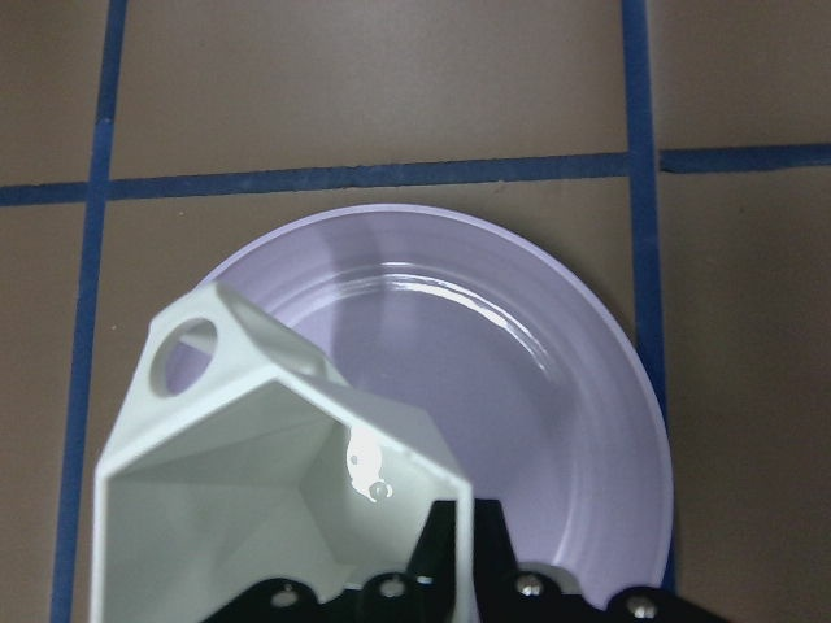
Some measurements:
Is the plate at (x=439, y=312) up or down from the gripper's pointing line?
Up

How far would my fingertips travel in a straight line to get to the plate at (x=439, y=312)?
About 9.4 centimeters

